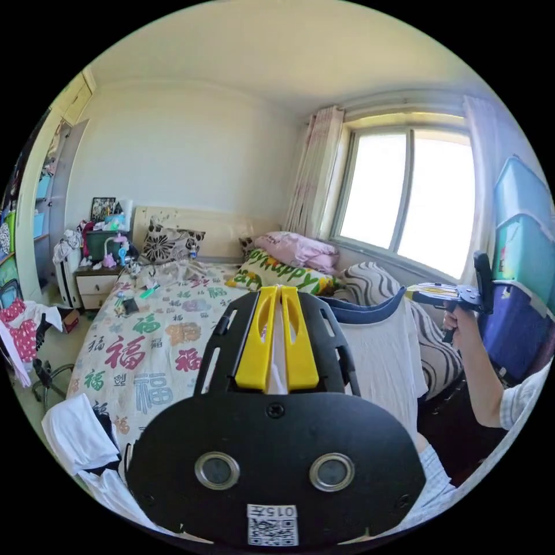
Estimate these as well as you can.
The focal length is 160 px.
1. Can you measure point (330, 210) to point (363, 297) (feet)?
roughly 4.4 ft
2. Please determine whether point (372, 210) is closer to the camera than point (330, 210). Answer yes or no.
yes
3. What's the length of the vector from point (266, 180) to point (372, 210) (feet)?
roughly 5.3 ft
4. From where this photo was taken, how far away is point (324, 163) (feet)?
roughly 5.6 ft
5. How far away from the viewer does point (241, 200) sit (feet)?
roughly 7.2 ft
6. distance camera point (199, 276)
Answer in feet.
roughly 5.1 ft
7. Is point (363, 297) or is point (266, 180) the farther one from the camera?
point (266, 180)
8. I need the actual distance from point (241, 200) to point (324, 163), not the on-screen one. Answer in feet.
roughly 4.2 ft
